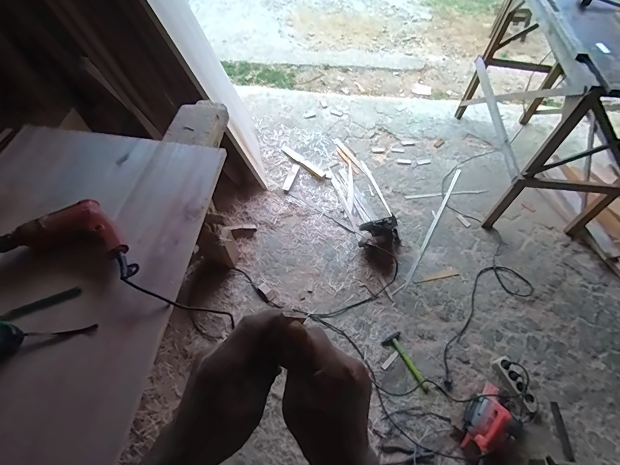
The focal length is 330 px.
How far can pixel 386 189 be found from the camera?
185.1 centimetres

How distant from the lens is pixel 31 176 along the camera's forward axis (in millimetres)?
823

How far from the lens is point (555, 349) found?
1.372 m

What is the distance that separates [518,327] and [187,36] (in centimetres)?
199.1

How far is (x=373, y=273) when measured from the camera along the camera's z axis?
5.102 ft

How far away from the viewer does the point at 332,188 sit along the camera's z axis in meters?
1.828

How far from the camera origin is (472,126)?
2.124 metres

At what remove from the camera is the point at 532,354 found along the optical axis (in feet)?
4.438

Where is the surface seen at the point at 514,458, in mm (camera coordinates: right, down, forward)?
(705, 776, 1143)

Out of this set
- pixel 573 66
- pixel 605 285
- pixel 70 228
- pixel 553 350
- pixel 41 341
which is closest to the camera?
pixel 41 341

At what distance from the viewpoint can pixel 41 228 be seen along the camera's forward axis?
69.5 centimetres

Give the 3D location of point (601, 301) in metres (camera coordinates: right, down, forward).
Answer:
(1.309, 0.310, 1.493)

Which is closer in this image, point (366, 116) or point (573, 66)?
point (573, 66)

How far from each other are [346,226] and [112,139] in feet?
3.624

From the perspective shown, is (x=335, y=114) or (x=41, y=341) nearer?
(x=41, y=341)

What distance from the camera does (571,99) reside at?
1124 mm

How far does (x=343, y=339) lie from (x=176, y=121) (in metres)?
1.044

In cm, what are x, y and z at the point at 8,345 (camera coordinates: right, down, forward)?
(-54.7, 20.6, 60.3)

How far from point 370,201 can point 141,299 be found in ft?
4.458

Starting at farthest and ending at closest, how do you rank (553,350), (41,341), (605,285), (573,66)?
(605,285) → (553,350) → (573,66) → (41,341)

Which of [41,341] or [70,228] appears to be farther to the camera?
[70,228]

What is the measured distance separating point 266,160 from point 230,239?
76.3 centimetres

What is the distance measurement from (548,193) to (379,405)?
1333mm
